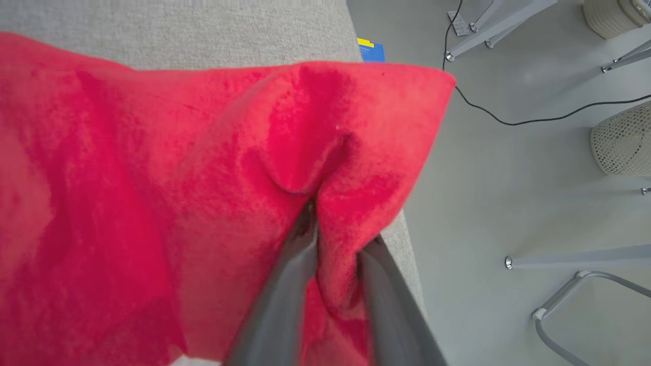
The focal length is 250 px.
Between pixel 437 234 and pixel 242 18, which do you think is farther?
pixel 437 234

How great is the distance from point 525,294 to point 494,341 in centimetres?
21.0

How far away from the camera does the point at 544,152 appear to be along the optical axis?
102.1 centimetres

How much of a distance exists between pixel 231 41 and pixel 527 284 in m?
1.160

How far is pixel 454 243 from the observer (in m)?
0.799

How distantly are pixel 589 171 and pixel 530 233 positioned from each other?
50.2cm

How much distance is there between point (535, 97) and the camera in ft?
3.458

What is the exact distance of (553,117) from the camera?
1074mm

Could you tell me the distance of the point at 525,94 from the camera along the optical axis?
1036 millimetres

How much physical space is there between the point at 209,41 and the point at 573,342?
4.720 feet

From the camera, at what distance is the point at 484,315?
79.6cm

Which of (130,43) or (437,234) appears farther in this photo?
(437,234)

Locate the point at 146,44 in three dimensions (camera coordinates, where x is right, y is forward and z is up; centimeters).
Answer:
(-10.3, 14.1, 7.9)

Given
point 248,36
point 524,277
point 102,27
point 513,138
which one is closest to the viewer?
point 102,27

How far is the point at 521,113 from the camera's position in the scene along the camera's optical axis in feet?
3.318

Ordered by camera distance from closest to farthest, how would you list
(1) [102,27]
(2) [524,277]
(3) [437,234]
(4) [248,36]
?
(1) [102,27]
(4) [248,36]
(3) [437,234]
(2) [524,277]

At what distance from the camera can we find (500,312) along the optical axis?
0.827 m

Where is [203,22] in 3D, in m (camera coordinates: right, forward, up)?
(-0.080, 0.162, 0.105)

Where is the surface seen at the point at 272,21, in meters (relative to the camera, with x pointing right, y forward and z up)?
(-0.039, 0.189, 0.123)

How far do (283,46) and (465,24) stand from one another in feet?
3.748

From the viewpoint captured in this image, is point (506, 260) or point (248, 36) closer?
point (248, 36)

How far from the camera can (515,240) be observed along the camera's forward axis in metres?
0.892

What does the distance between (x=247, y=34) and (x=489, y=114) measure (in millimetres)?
1046
